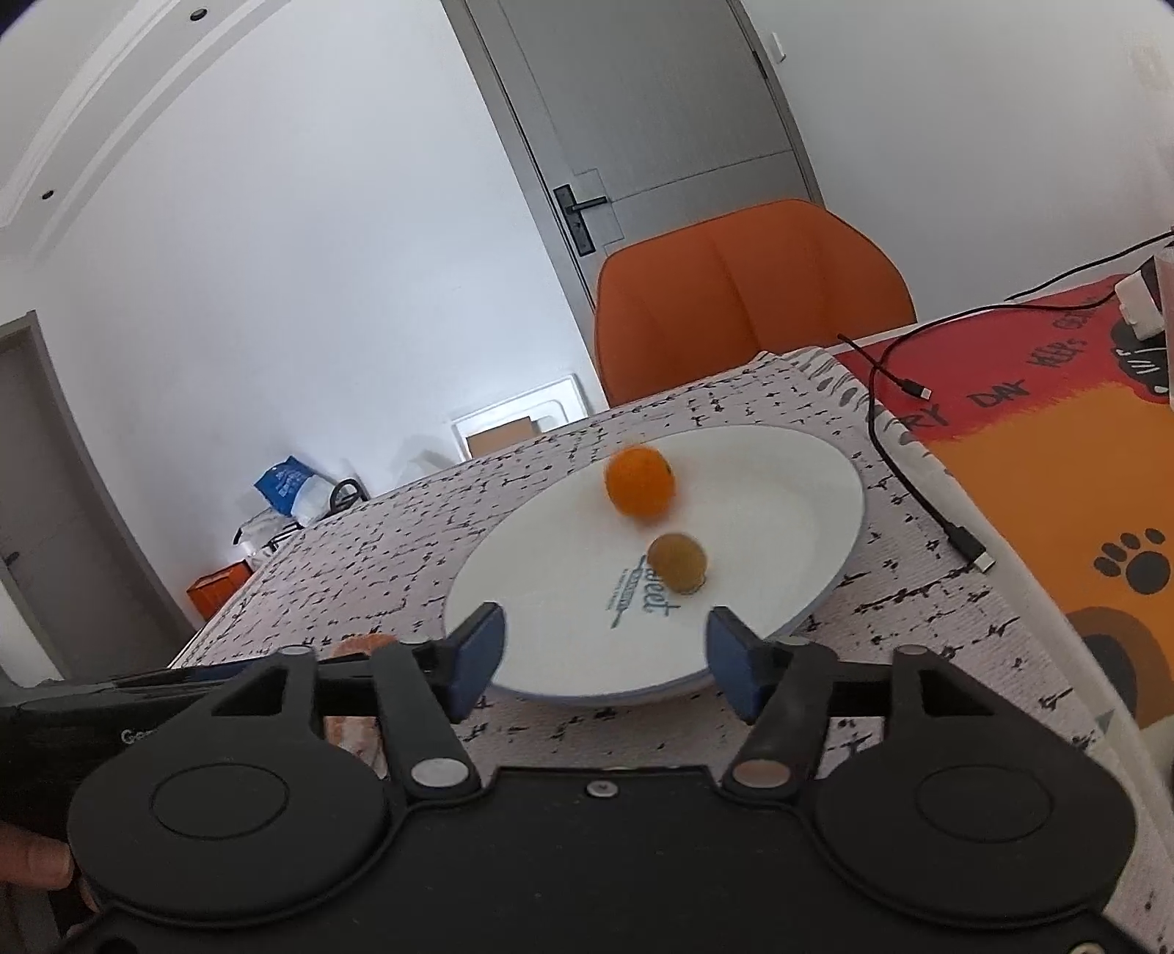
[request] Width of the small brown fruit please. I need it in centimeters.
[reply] 3.2cm
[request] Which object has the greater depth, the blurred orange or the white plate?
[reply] the blurred orange
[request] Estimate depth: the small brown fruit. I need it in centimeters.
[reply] 24.9cm
